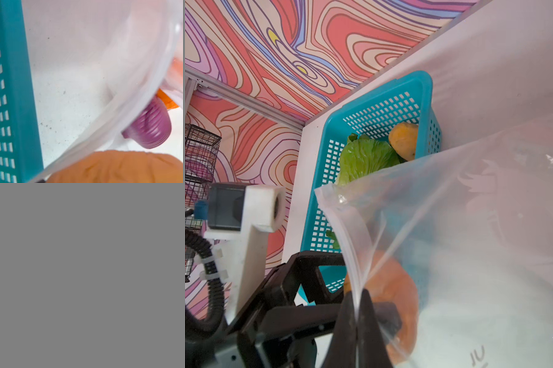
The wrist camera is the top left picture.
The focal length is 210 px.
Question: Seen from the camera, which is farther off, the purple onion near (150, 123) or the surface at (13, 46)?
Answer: the purple onion near (150, 123)

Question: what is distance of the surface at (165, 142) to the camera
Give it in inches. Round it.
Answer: 13 in

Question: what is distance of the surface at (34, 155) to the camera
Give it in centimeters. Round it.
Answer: 15 cm

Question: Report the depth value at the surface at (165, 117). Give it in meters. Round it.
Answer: 0.27 m

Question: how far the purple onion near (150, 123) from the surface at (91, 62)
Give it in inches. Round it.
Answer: 4 in

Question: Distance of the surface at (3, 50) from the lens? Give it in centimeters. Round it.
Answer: 15 cm

